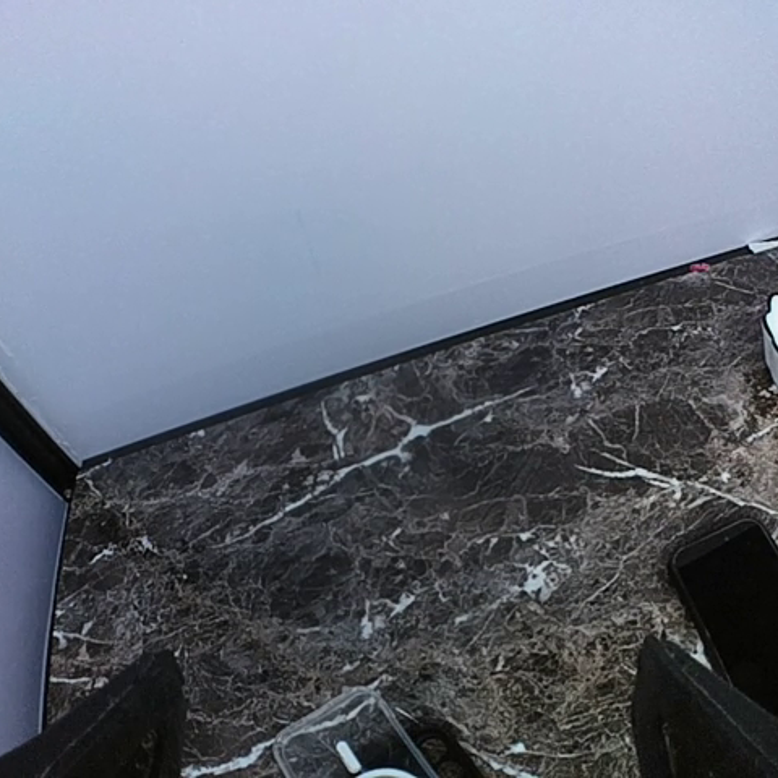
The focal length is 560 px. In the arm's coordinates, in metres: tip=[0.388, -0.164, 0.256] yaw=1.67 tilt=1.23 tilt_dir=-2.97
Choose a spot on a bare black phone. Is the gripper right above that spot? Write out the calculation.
Bare black phone: pixel (746, 603)
Going straight down, the gripper lands: below the image
Offset right in the image ≈ 0.170 m
Offset up in the image ≈ 0.081 m
Image right, in the arm's axes = (cos(yaw), sin(yaw)) = (cos(1.67), sin(1.67)) = (-0.099, 0.995)
Image up, in the arm's axes = (-sin(yaw), cos(yaw)) = (-0.995, -0.099)
Move = offset right · image right + offset up · image up = 0.170 · (-0.099, 0.995) + 0.081 · (-0.995, -0.099) = (-0.097, 0.161) m
Target = tip + move = (0.388, -0.164) + (-0.097, 0.161) = (0.291, -0.003) m
Length of the move = √((-0.097)² + 0.161²) = 0.188 m
Lined up (within 0.02 m)? 0.188 ≥ 0.02, so no
